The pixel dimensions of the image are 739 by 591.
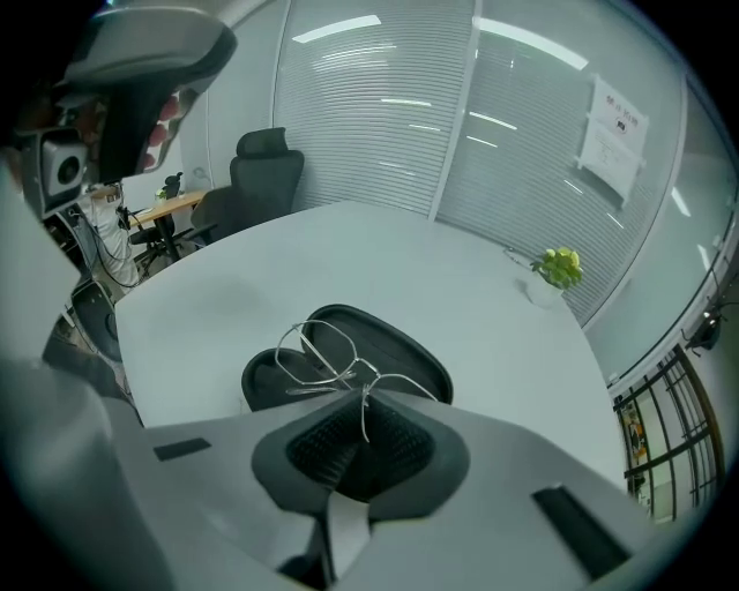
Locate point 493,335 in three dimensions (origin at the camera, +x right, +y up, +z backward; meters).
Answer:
(0.201, -0.058, -0.245)

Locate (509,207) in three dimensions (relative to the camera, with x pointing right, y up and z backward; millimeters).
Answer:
(599, 395, -571)

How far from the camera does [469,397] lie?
0.168m

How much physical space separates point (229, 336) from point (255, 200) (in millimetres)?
1045

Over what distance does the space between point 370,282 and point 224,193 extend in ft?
4.056

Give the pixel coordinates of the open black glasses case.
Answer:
(398, 343)

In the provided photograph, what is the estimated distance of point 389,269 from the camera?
0.346 m

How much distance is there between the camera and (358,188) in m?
0.807

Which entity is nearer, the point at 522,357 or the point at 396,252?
the point at 522,357

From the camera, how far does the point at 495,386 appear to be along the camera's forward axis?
17.8 centimetres

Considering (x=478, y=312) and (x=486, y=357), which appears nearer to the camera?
(x=486, y=357)

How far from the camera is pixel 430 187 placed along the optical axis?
67.2 centimetres

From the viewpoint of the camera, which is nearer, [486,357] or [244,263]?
[486,357]

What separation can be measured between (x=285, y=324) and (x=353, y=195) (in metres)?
0.857

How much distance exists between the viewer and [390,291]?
0.961ft

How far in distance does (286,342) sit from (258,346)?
35mm

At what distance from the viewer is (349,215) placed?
61.0 centimetres

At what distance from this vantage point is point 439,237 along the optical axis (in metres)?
0.560
